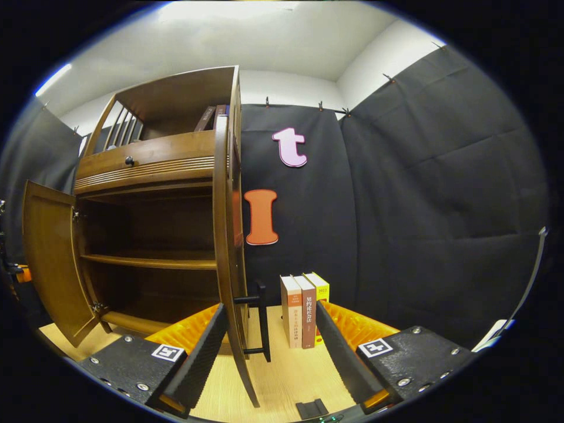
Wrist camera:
Distance of the surface at (406,192) from the lens? Give it in meters. A rough figure will do. Answer in JSON. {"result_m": 0.77}
Distance of the surface at (215,290) from the lens? Give it in meters. A rough figure will do. Answer in JSON. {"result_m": 0.78}
Distance of the surface at (293,142) from the lens? Give it in meters. A rough figure will do. Answer in JSON. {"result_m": 1.11}
Distance of the surface at (266,150) from the lens? Give it in meters. A rough figure will do. Answer in JSON. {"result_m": 1.08}
